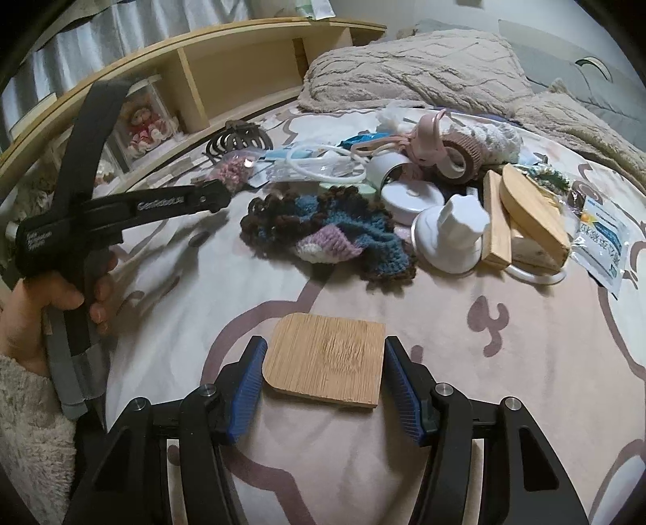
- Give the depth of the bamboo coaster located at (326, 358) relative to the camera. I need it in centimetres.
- 10.6cm
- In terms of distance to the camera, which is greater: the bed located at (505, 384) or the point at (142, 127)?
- the point at (142, 127)
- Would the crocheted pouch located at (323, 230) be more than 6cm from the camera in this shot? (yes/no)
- yes
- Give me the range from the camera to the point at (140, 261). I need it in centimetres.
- 19.5cm
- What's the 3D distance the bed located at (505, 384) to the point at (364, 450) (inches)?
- 2.9in
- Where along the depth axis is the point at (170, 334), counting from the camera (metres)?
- 0.138m
